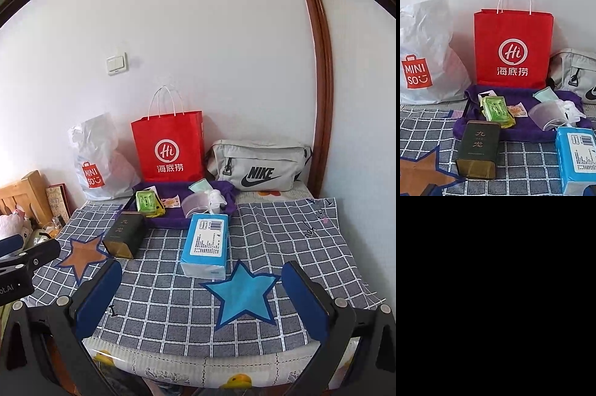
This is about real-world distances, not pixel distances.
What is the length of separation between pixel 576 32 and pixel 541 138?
0.435m

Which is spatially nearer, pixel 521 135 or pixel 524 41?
pixel 521 135

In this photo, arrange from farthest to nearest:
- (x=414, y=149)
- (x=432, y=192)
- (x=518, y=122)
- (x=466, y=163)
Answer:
(x=518, y=122) > (x=414, y=149) > (x=466, y=163) > (x=432, y=192)

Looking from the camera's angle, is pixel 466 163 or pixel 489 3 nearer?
pixel 466 163

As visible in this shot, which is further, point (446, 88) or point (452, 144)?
point (446, 88)

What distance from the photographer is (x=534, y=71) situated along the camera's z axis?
24.57 inches

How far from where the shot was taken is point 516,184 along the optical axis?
1.247ft

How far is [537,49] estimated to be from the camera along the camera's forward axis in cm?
58.7

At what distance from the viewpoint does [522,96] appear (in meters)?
0.645

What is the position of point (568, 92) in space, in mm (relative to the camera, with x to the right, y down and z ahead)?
(230, -23, 632)

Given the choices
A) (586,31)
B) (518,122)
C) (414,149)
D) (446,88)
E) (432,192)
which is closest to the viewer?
(432,192)

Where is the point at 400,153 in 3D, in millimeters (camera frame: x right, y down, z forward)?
(-242, 127, 438)

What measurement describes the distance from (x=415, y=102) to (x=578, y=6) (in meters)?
0.638

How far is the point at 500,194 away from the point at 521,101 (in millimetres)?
332

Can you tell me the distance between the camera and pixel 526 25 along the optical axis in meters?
0.552

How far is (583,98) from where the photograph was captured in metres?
0.638

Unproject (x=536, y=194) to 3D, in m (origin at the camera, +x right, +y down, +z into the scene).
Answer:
(0.076, 0.189, 0.361)

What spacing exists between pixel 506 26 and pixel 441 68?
0.214 meters

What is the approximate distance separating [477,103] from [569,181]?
35.8 centimetres

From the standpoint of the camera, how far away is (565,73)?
639mm

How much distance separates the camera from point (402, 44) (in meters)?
0.493

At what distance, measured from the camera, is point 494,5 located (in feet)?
2.067

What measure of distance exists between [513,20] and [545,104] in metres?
0.263
